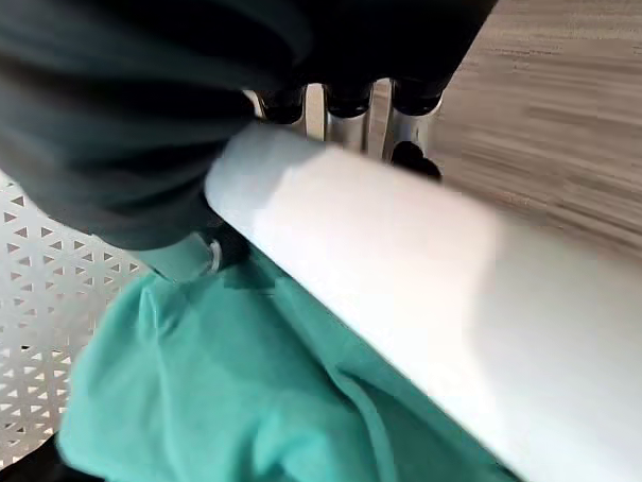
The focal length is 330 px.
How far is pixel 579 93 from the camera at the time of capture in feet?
1.843

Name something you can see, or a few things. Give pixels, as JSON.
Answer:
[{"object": "teal cloth", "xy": [253, 414]}]

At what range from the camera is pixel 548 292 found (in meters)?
0.043

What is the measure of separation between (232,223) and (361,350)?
0.175 ft

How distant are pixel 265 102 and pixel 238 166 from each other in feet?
0.123

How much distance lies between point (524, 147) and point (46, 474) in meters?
0.700

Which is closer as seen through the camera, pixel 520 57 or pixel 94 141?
pixel 94 141

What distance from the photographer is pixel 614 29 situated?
565 millimetres

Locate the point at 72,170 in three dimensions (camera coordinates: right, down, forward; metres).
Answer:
(-0.047, -0.013, 0.063)

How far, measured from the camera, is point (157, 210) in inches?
3.32

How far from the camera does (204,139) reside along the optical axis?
78 millimetres

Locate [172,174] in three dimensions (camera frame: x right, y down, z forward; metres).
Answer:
(-0.035, -0.015, 0.079)

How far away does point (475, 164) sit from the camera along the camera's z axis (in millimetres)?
607

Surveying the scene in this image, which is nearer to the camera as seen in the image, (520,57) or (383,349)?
(383,349)

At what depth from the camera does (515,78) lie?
621 millimetres

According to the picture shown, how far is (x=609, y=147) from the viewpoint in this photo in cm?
52.0

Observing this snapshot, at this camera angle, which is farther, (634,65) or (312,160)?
(634,65)

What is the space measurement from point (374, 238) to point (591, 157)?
0.623 metres
